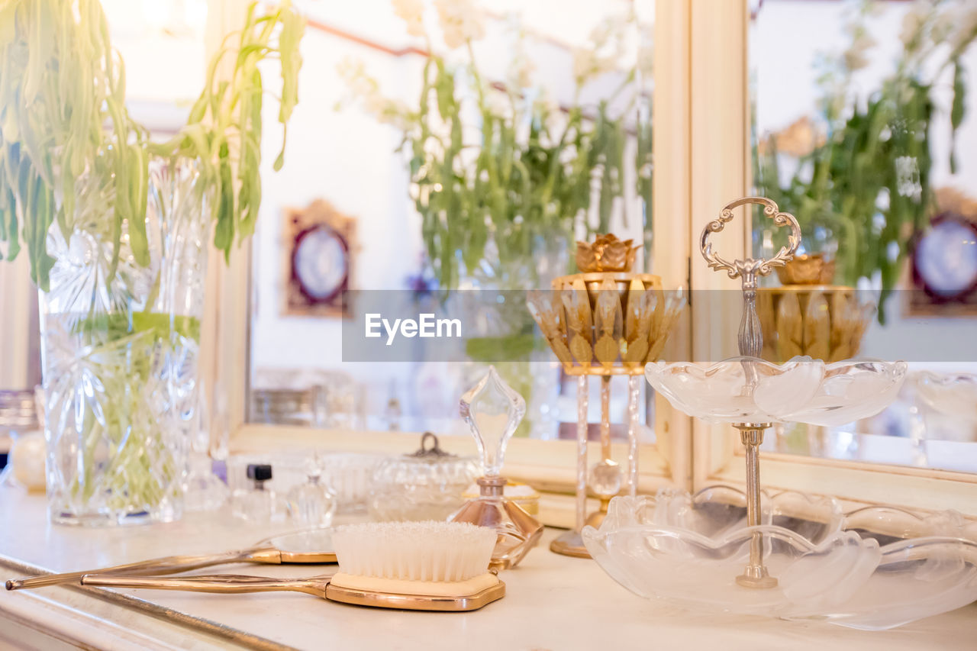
front-most of the scalloped glass dish located at (780, 390), the crystal vase located at (124, 353) ... the scalloped glass dish
the scalloped glass dish located at (780, 390) / the perfume bottle located at (492, 443) distance ... 0.225 m
camera depth of the perfume bottle located at (492, 443) ... 0.824 m
camera-to-gold ornate vase located at (604, 346) distance ... 0.837 m
farther from camera (the spot at pixel (648, 208) vs the spot at pixel (311, 556)) ... the spot at pixel (648, 208)
the glass perfume stopper located at (492, 417) z-depth ... 0.824 m
spatial distance the gold ornate vase located at (604, 346) to the spot at pixel (648, 208) ... 0.151 m
